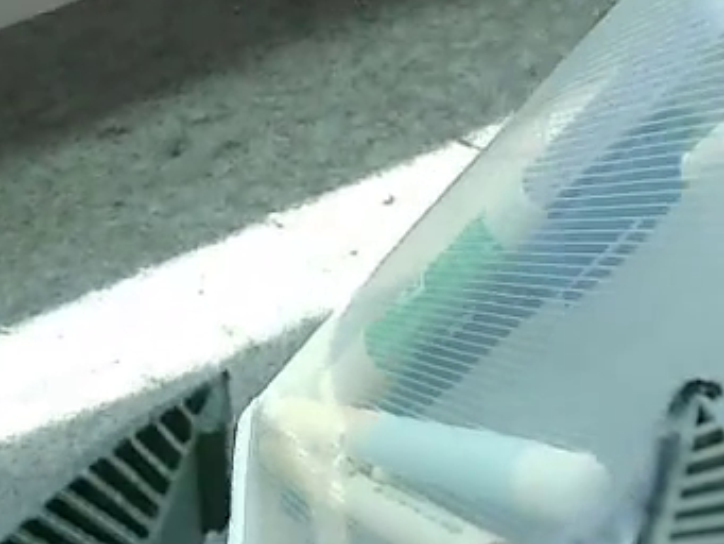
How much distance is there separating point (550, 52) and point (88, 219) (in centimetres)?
19.9

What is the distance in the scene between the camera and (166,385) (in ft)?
1.017

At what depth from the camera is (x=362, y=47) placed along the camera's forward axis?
0.415 metres

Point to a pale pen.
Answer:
(472,466)

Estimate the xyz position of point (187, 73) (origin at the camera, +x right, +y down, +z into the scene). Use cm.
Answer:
(-7.7, -8.8, 41.7)

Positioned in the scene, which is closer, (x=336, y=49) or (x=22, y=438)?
(x=22, y=438)

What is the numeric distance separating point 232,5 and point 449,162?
15.1 cm

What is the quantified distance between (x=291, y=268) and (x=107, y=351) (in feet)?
0.231

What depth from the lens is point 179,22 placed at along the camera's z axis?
443mm

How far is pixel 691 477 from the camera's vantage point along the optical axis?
4.17 inches

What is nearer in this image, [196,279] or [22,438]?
[22,438]

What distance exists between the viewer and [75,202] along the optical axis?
370 mm

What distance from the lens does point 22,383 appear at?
12.43 inches

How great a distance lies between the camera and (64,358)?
0.321 m

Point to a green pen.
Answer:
(440,304)

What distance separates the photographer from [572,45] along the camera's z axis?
1.319ft

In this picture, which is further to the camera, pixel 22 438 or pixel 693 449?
pixel 22 438

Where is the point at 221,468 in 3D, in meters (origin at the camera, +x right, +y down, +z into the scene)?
(-0.018, 0.025, 0.121)

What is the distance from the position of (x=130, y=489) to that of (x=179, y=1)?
1.271 feet

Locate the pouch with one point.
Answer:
[597, 209]
